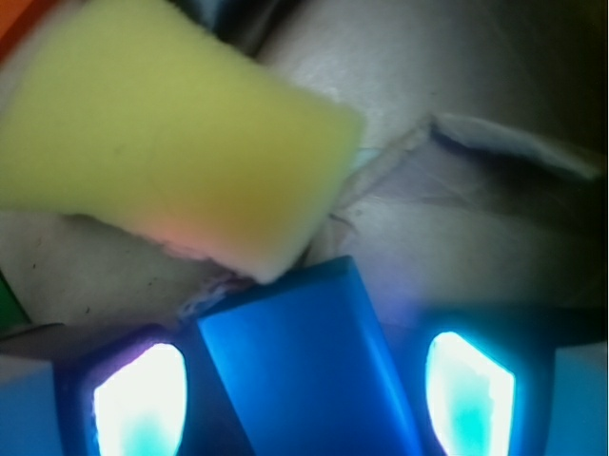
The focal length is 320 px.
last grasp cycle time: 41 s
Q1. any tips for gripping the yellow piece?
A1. Close gently and don't over-squeeze, since it looks soft and could compress.

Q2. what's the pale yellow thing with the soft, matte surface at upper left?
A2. looks like a piece of sponge or foam

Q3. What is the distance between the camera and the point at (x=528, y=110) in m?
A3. 0.069 metres.

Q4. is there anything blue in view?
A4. yes, there is

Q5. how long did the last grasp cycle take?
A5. 41 s

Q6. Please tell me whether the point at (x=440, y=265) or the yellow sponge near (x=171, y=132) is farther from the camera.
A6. The point at (x=440, y=265).

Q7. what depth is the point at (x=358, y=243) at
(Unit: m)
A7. 0.071 metres.

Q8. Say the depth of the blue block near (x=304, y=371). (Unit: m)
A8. 0.052 metres.

